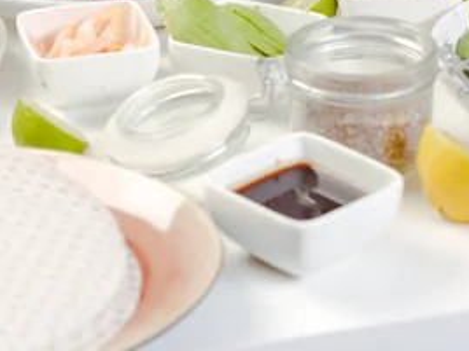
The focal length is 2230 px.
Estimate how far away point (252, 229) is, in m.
1.237
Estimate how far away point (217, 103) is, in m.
1.361
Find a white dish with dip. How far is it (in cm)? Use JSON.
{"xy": [317, 233], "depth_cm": 121.8}
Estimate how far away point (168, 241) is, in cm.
122.8
